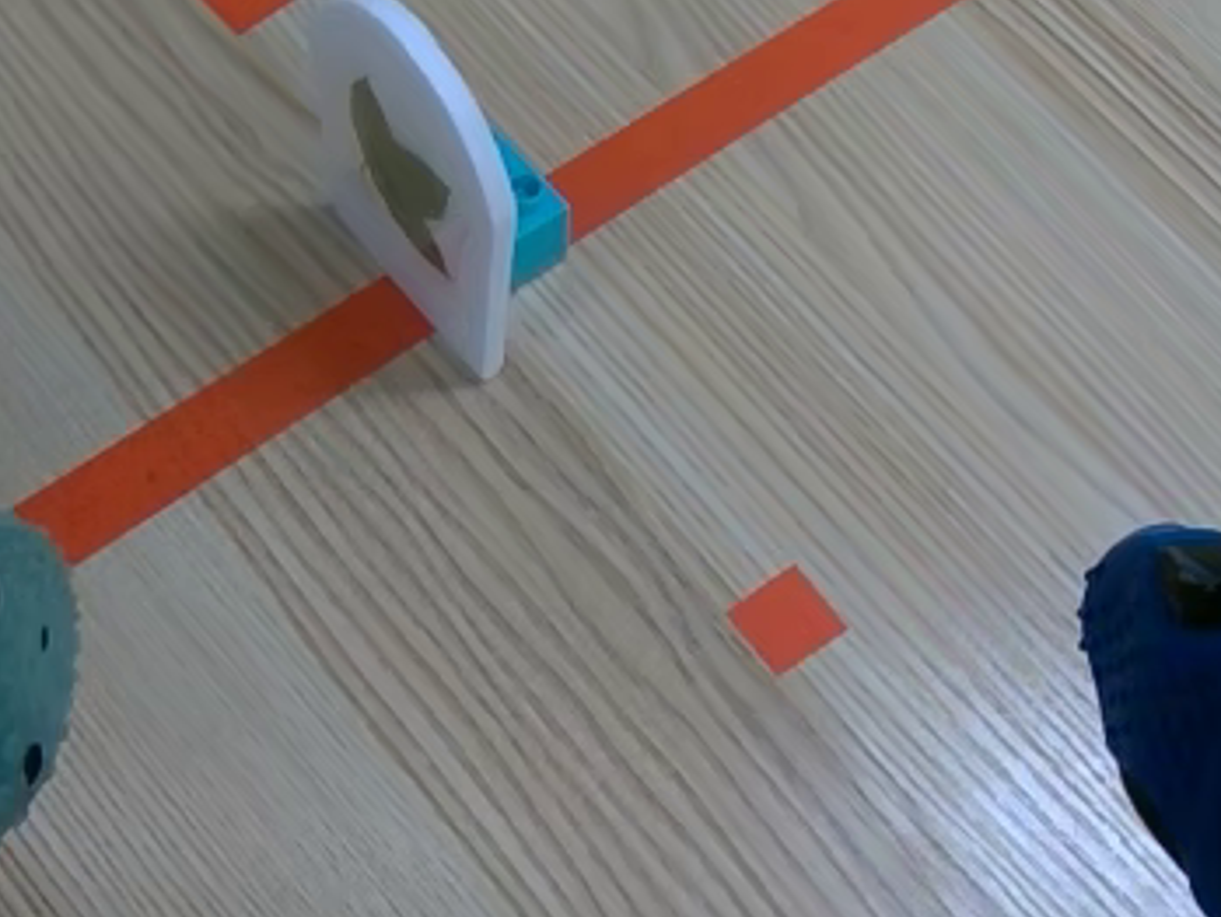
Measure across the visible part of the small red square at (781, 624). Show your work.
Actual span ≈ 2.0 cm
Edge pixels: (749, 646), (821, 597)
Span in pixels = √((821 - 749)² + (646 - 597)²) = 87 px
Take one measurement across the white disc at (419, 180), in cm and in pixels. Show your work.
Actual span ≈ 7.4 cm
Edge pixels: (323, 7), (503, 332)
Span in pixels = √((503 - 323)² + (332 - 7)²) = 372 px
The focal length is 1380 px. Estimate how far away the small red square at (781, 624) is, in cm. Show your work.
Distance = focal length × actual span / span in pixels = 1380 × 2.0 / 87 = 31.7 cm
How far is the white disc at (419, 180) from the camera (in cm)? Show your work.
Distance = focal length × actual span / span in pixels = 1380 × 7.4 / 372 = 27.5 cm
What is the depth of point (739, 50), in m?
0.363
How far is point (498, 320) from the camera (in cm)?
30.1
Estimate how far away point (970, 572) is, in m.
0.316
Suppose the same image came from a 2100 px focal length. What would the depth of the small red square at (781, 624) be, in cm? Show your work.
Distance = focal length × actual span / span in pixels = 2100 × 2.0 / 87 = 48.3 cm
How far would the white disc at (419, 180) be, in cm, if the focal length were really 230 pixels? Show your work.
Distance = focal length × actual span / span in pixels = 230 × 7.4 / 372 = 4.6 cm
